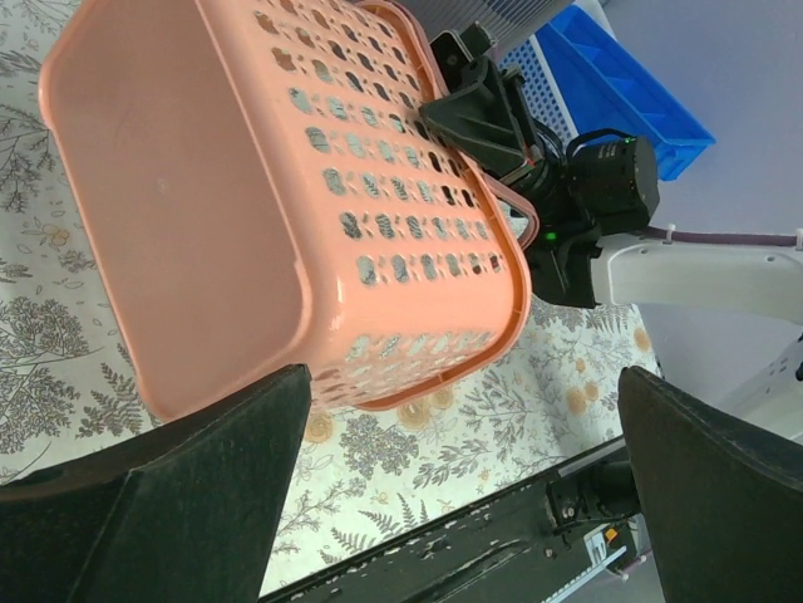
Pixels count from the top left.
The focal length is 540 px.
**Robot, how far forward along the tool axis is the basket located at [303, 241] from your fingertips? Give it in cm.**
Still 8.4 cm.

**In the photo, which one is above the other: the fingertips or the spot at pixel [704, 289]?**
The spot at pixel [704, 289] appears above the fingertips in the photo.

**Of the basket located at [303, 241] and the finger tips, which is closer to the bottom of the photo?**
The finger tips are closer to the bottom edge than the basket located at [303, 241].

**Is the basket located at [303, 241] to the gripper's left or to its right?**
left

